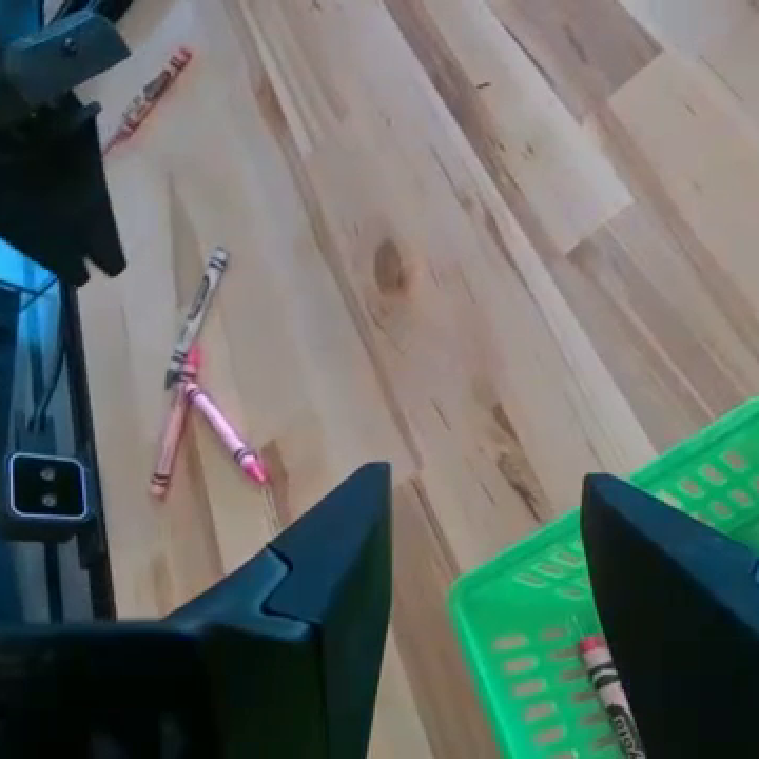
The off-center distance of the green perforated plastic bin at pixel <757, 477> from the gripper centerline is 8.0 cm right.
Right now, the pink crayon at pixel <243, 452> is 27.7 cm from the gripper tips.
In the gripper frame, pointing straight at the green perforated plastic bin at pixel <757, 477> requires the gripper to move down.
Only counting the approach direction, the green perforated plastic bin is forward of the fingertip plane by 7.9 cm.
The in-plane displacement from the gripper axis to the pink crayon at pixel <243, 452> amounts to 11.6 cm left and 10.6 cm down.
